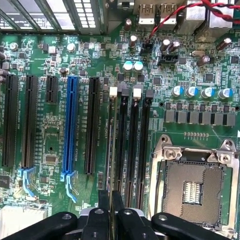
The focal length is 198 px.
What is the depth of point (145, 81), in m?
0.18
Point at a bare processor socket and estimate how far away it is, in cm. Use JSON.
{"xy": [191, 187], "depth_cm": 18.0}
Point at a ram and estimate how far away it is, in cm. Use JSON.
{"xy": [108, 150], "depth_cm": 18.8}
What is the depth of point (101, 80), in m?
0.19
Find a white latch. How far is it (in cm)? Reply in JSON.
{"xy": [113, 91], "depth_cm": 16.9}
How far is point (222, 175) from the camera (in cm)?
17.5
